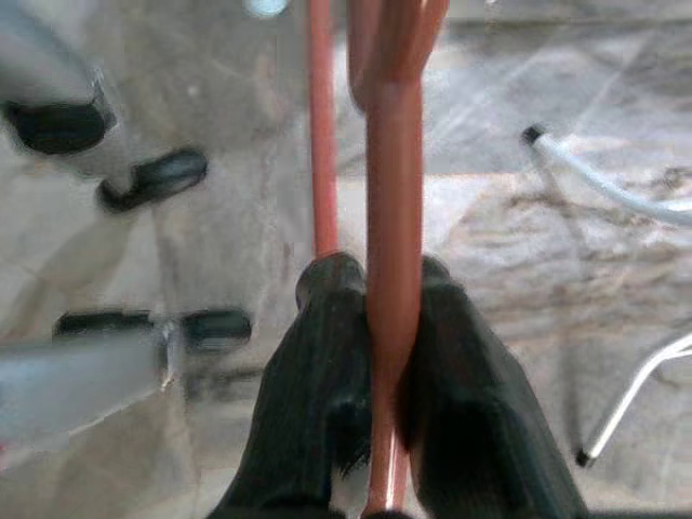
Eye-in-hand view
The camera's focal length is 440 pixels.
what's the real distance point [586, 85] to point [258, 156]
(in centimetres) 65.7 centimetres
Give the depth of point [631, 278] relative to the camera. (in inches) 32.4 inches
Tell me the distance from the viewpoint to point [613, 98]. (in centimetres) 86.7 centimetres
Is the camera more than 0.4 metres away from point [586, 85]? yep
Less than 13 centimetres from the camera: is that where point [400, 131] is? yep
